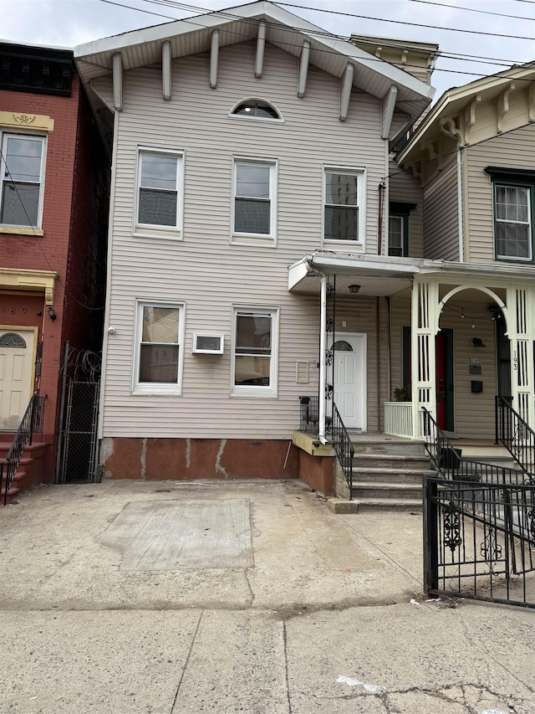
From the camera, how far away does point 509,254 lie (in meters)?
10.7

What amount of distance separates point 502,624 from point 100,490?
6777 mm

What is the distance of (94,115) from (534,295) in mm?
9970

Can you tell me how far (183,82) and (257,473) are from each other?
834 centimetres

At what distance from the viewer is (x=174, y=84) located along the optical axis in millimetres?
10148

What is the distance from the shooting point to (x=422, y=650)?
3355 mm

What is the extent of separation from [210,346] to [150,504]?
3383mm

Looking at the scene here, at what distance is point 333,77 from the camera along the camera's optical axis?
10.7m

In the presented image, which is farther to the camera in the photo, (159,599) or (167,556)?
(167,556)

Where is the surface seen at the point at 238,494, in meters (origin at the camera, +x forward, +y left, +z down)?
(8.33, 0.50, 2.38)

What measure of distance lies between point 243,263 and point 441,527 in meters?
6.67

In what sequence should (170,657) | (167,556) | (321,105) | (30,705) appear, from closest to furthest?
(30,705)
(170,657)
(167,556)
(321,105)

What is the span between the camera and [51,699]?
2783 mm

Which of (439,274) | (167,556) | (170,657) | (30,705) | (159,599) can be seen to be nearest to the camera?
(30,705)

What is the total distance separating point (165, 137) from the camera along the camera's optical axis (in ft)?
33.0

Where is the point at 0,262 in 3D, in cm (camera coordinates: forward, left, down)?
(912, 508, -180)

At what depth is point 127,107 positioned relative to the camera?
9.93 meters

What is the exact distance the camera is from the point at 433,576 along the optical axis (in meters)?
4.24

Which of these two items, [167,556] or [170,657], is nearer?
[170,657]

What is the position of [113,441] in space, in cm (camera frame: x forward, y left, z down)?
(940, 302, 166)

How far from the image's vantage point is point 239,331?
1012 cm

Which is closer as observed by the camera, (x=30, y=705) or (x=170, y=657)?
(x=30, y=705)

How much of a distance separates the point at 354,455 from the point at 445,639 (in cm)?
448
